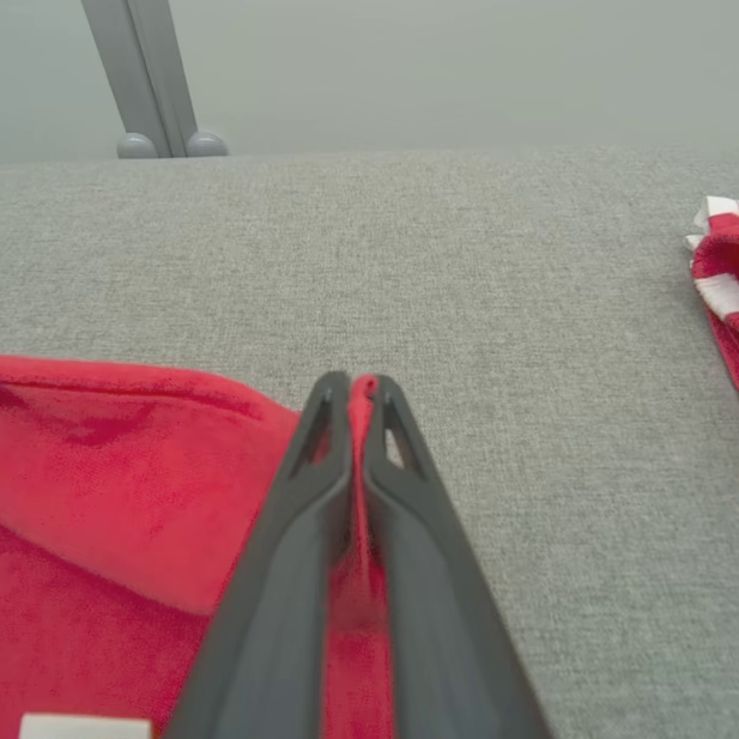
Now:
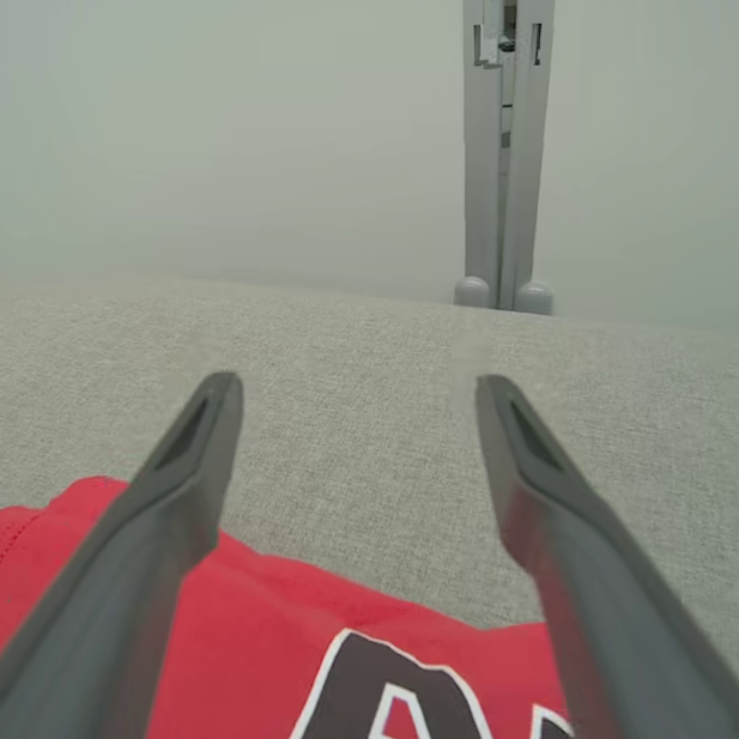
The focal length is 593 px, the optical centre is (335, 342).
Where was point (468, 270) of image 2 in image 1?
[127, 127]
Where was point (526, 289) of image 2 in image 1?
[195, 140]
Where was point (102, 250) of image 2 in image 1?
out of view
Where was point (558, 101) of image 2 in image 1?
out of view
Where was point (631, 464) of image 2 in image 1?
[139, 304]
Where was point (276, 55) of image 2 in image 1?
out of view
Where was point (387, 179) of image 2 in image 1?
out of view
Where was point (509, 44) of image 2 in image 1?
out of view
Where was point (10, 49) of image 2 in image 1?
out of view
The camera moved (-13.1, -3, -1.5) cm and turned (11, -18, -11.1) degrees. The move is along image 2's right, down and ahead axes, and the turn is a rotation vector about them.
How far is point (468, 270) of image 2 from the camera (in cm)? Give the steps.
In image 1: (127, 127)
Lens distortion: small
Corrected for the turn = (127, 127) rotated by (-11, 18, 11.1) degrees = (356, 241)
Disparity in x = 356 − 468 = -112 px
Pixels from centre = 356 − 335 = 21 px
Depth = (focal length × move right − pixels from centre × move ahead) / disparity = (593 × (-13.1) − 21 × (-1.5)) / (-112) = (-7768.3 − (-31.5)) / (-112) = -7736.8 / (-112) = 69.1 cm
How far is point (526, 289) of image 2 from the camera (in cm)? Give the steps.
In image 1: (195, 140)
Lens distortion: small
Corrected for the turn = (195, 140) rotated by (-11, 18, 11.1) degrees = (414, 259)
Disparity in x = 414 − 526 = -112 px
Pixels from centre = 414 − 335 = 79 px
Depth = (focal length × move right − pixels from centre × move ahead) / disparity = (593 × (-13.1) − 79 × (-1.5)) / (-112) = (-7768.3 − (-118.5)) / (-112) = -7649.8 / (-112) = 68.3 cm
